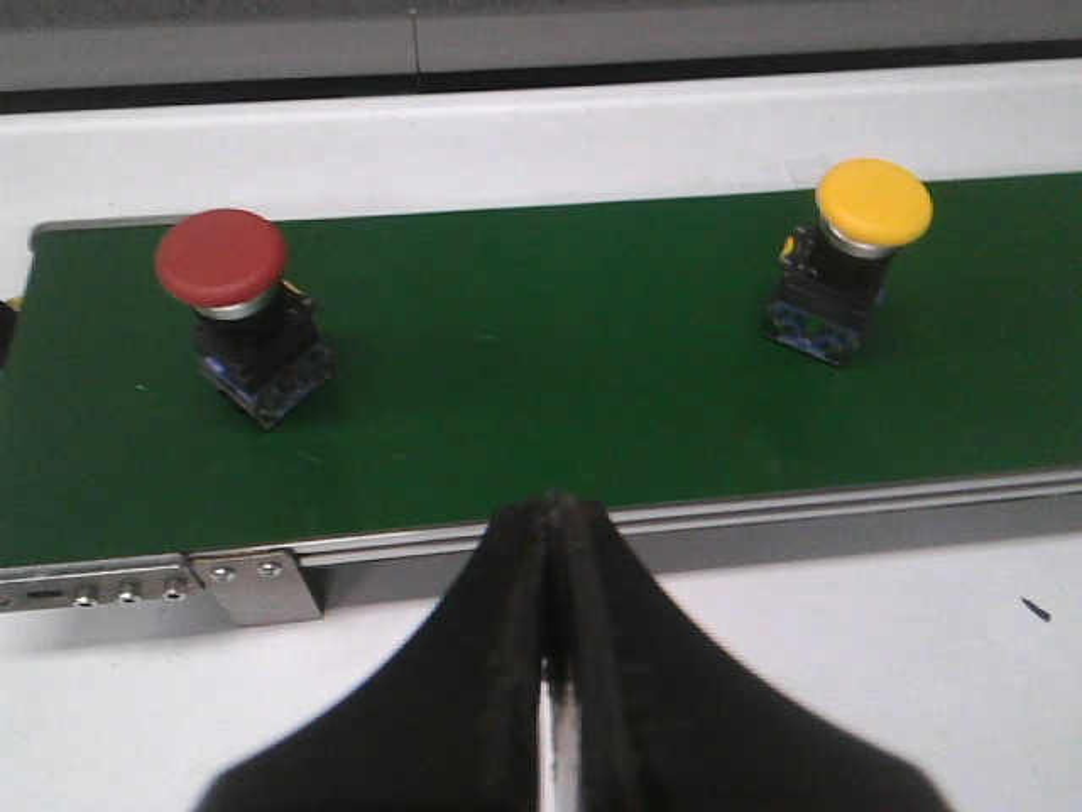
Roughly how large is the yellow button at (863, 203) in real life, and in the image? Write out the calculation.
Physical size ≈ 3.7 cm
Opposite edges: (817, 203), (930, 203)
Size in pixels = 930 − 817 = 113 px
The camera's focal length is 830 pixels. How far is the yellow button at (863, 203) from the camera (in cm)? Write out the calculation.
Distance = focal length × physical size / size in pixels = 830 × 3.7 / 113 = 27.2 cm
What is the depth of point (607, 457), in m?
0.302
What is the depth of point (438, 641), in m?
0.079
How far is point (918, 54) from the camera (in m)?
0.550
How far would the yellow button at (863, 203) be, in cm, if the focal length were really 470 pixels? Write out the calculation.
Distance = focal length × physical size / size in pixels = 470 × 3.7 / 113 = 15.4 cm
